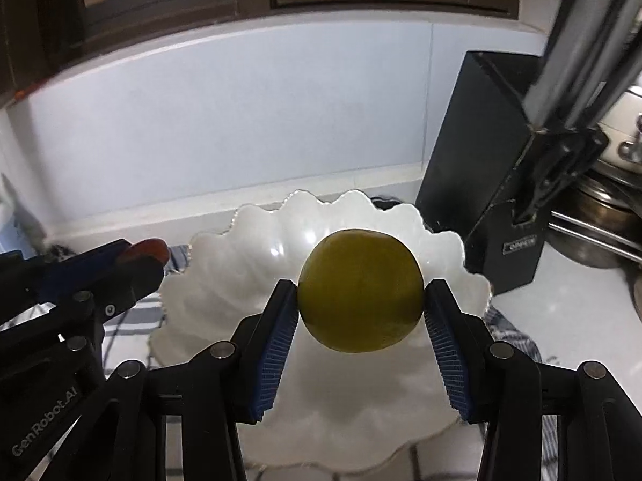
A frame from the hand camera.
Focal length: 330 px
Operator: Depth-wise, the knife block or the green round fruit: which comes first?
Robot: Pretty sure it's the green round fruit.
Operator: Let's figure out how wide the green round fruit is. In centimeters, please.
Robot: It measures about 4.3 centimeters.
